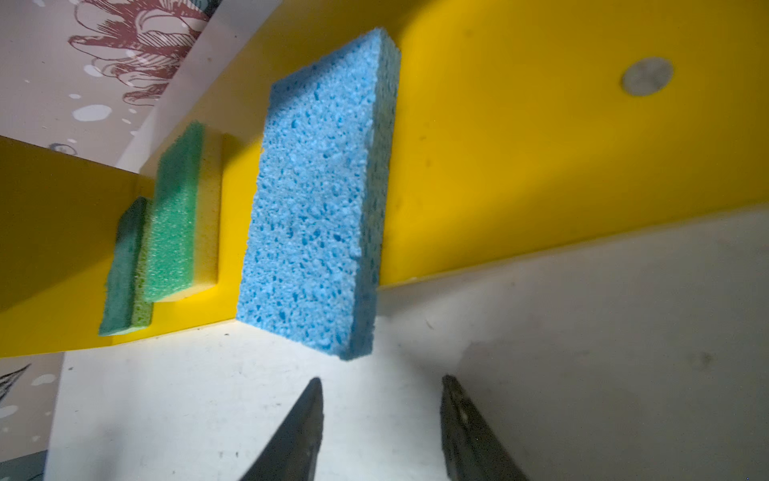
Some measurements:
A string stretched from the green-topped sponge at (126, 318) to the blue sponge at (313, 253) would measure 23.0 cm.
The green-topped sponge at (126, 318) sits 22.8 cm from the camera.
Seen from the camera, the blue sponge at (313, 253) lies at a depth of 11.0 cm.
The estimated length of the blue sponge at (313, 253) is 11.8 cm.
